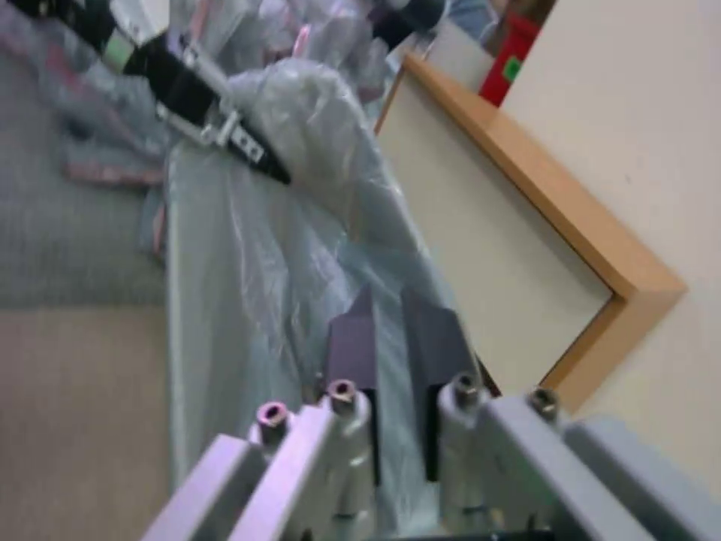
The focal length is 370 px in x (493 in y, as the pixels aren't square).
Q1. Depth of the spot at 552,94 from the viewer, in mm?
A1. It's about 734 millimetres away.

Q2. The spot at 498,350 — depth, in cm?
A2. 46.4 centimetres from the camera.

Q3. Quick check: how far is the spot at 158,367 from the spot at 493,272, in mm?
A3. That's roughly 508 millimetres.

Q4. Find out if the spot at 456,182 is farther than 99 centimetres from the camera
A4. No.

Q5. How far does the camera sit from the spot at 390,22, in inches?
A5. That's 58.1 inches.

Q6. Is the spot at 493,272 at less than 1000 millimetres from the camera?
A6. Yes.

